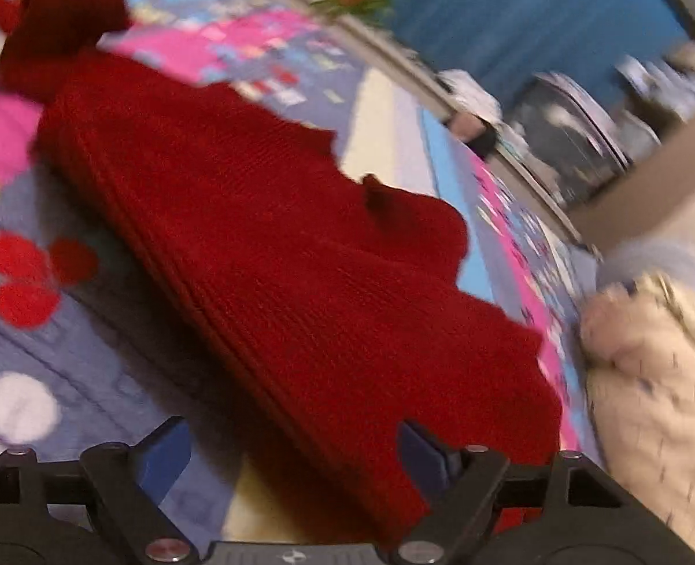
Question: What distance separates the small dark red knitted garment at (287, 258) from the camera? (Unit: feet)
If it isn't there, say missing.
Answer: 0.8ft.

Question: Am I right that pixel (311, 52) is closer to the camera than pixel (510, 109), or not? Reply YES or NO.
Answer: YES.

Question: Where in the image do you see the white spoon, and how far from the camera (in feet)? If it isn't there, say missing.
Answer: missing

